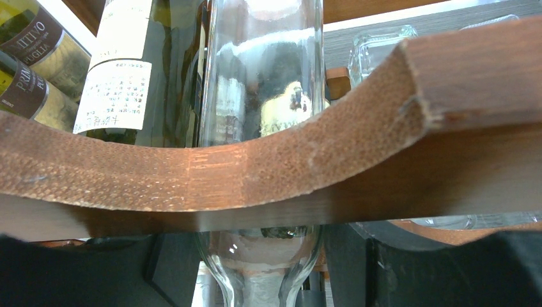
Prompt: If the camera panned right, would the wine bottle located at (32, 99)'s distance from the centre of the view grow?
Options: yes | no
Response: yes

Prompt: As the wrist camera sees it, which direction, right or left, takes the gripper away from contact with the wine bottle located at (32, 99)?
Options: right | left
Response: right

